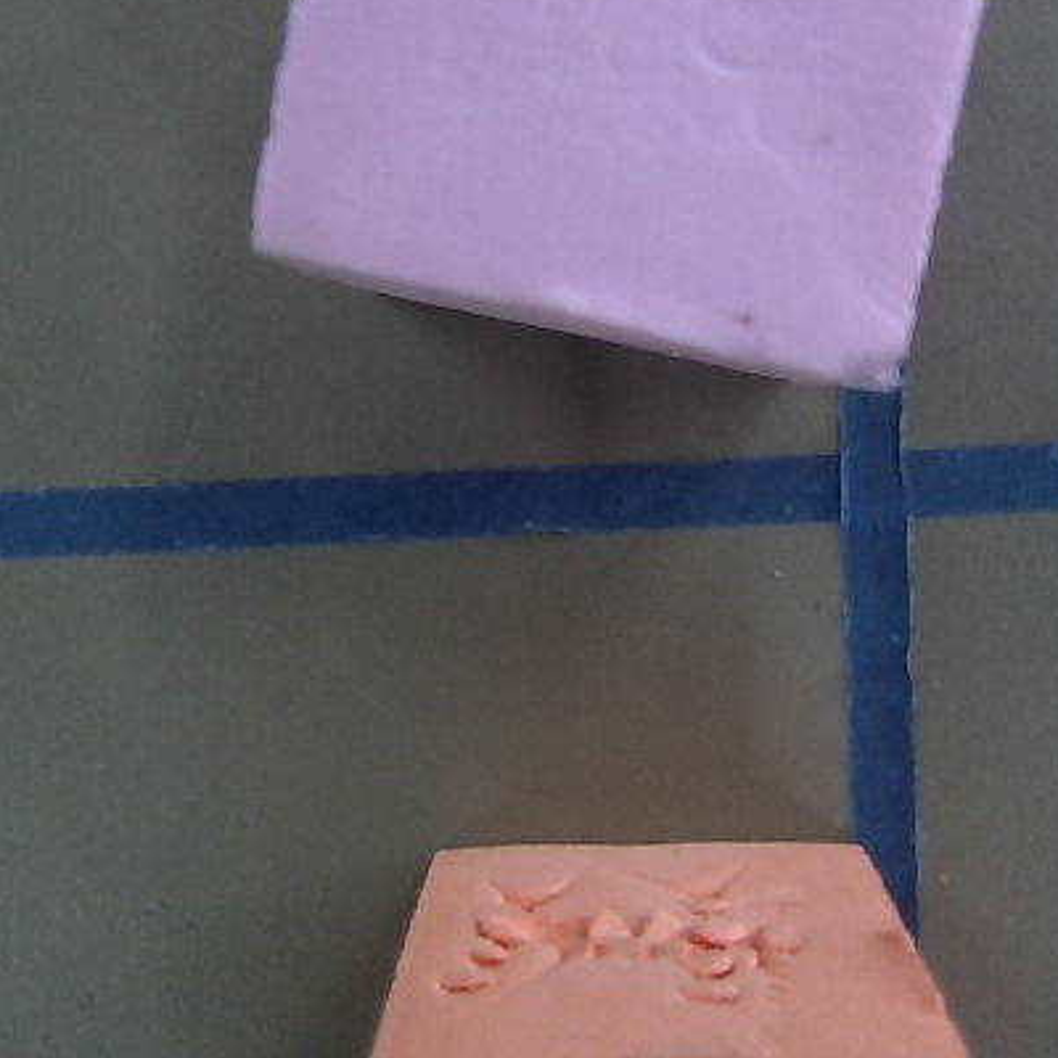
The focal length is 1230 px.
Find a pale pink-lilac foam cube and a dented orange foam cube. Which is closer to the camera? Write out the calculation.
Pale pink-lilac foam cube: pixel (622, 75), depth ≈ 11.2 cm
Dented orange foam cube: pixel (665, 961), depth ≈ 13.7 cm
Depths: 11.2 < 13.7
Answer: pale pink-lilac foam cube
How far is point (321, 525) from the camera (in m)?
0.175
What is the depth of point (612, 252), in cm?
11.4
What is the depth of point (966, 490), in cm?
17.6
